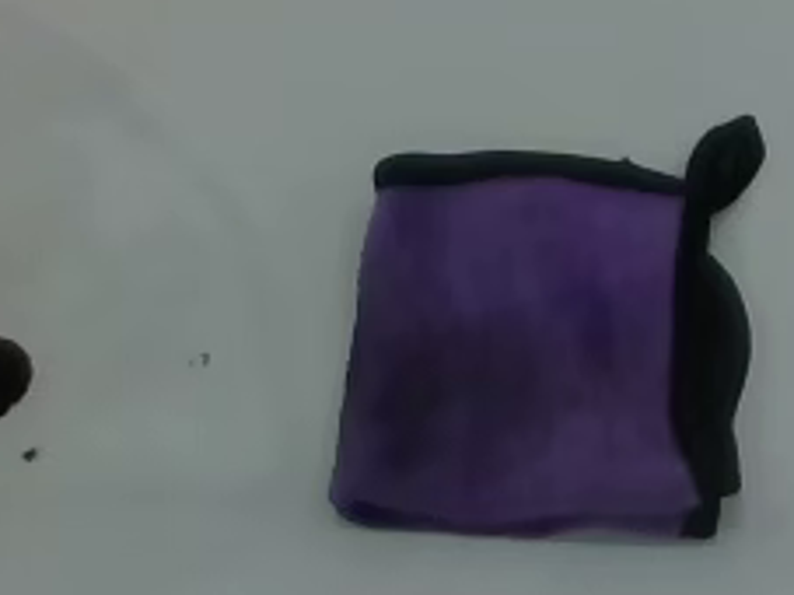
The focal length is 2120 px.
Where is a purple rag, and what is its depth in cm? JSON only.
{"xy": [550, 337], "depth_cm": 58.7}
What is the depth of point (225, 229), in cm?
63.3
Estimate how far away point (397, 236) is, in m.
0.612
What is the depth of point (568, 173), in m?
0.620
